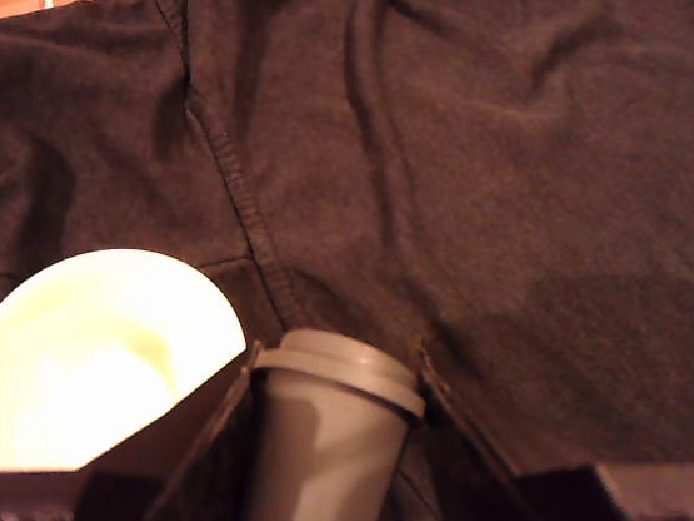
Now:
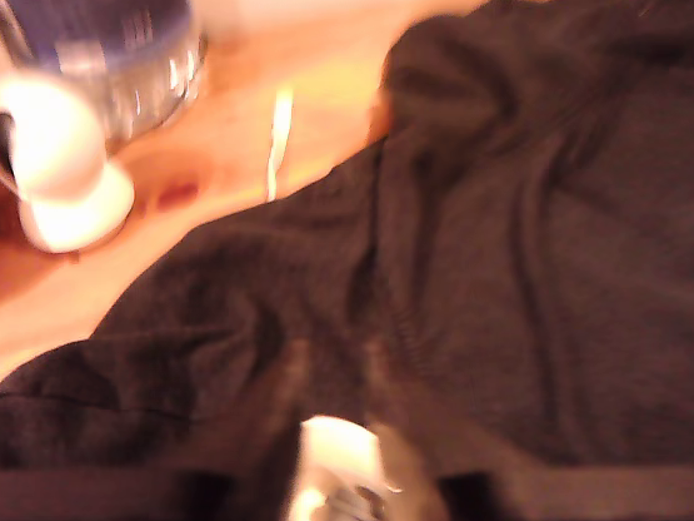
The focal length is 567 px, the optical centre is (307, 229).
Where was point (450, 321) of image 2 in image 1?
[281, 153]
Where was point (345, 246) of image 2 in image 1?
[150, 68]
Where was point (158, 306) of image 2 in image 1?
out of view
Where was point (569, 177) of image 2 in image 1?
out of view
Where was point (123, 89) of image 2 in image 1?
out of view
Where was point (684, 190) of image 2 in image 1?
[518, 12]
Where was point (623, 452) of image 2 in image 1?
[460, 274]
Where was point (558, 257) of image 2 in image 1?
[395, 81]
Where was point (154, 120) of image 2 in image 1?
out of view
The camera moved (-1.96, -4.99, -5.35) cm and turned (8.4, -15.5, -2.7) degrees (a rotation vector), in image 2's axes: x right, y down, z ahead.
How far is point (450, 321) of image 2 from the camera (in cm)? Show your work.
Same point in image 1: (281, 153)
Lens distortion: small
Without the rotation = (281, 153) rotated by (-8.4, 15.5, 2.7) degrees = (438, 239)
Parallax in y = 239 - 321 = -82 px
Pixels from centre = 239 - 229 = 10 px
Depth = (focal length * move down - pixels from centre * move ahead) / parallax = (567 * (-4.99) - 10 * (-5.35)) / (-82) = (-2829.33 - (-53.5)) / (-82) = -2775.83 / (-82) = 33.9 cm
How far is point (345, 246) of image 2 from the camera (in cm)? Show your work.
Same point in image 1: (150, 68)
Lens distortion: small
Without the rotation = (150, 68) rotated by (-8.4, 15.5, 2.7) degrees = (315, 156)
Parallax in y = 156 - 246 = -90 px
Pixels from centre = 156 - 229 = -73 px
Depth = (focal length * move down - pixels from centre * move ahead) / parallax = (567 * (-4.99) - (-73) * (-5.35)) / (-90) = (-2829.33 - 390.55) / (-90) = -3219.88 / (-90) = 35.8 cm
